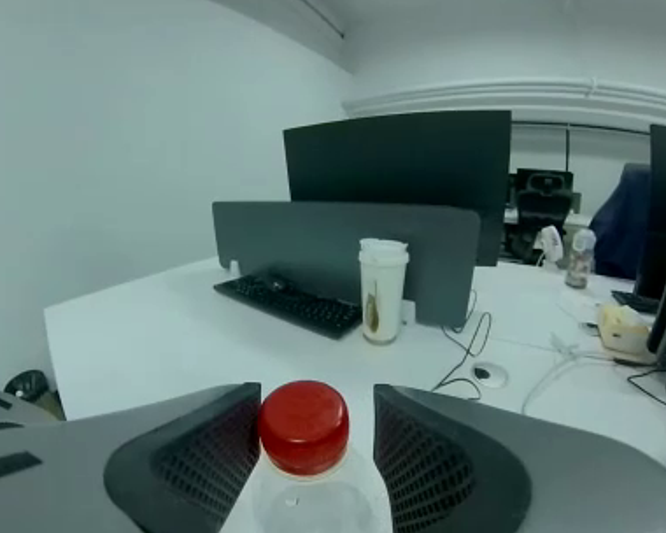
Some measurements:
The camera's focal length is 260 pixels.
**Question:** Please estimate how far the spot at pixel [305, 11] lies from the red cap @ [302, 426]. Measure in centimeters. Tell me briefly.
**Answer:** Looks like 341.2 centimeters.

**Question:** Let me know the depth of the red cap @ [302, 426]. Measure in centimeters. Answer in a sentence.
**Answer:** It's roughly 9.7 centimeters from the lens.

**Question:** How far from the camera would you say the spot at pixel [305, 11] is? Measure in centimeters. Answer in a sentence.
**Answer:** That's 210.7 centimeters.

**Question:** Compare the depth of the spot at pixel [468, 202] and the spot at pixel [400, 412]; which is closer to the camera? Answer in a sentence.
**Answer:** The spot at pixel [400, 412] is nearer.

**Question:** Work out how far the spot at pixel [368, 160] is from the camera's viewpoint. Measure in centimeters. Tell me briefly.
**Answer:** About 63.3 centimeters.

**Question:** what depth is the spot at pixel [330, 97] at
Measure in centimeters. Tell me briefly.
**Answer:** Around 255.0 centimeters.

